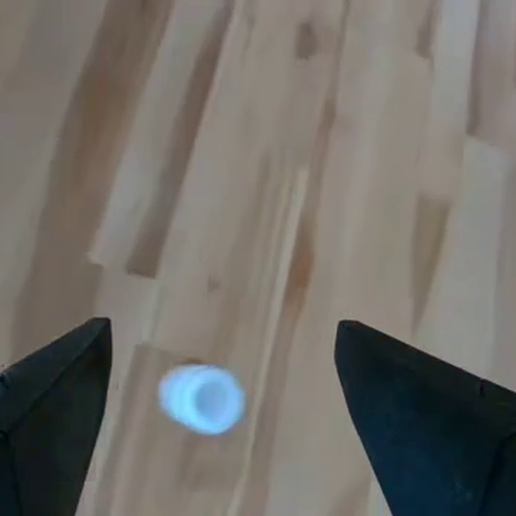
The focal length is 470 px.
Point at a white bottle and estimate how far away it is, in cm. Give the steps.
Pixel: (199, 397)
Edges: (201, 364), (201, 433)
Size in pixels = 433 - 364 = 69 px
Real size ≈ 3.6 cm
Depth = focal length × real size / size in pixels = 470 × 3.6 / 69 = 24.5 cm
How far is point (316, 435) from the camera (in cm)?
31.2
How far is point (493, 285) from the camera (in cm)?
37.0
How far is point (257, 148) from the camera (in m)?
0.338
